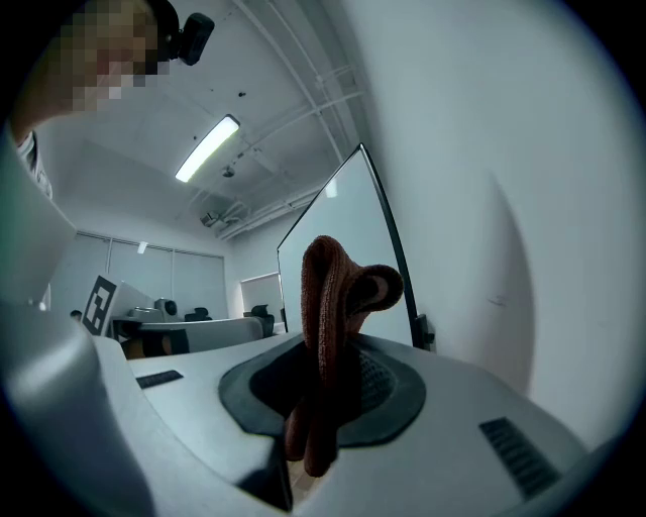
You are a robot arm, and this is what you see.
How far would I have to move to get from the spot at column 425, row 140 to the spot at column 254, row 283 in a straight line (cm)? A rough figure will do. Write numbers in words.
Three hundred ninety-one centimetres.
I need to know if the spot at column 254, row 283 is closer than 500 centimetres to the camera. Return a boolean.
True
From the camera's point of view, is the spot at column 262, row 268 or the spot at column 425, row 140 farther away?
The spot at column 262, row 268.
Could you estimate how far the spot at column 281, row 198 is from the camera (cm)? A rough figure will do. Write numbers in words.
Two hundred eighty-seven centimetres.
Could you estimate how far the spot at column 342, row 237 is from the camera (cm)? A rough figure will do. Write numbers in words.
Sixty-four centimetres.
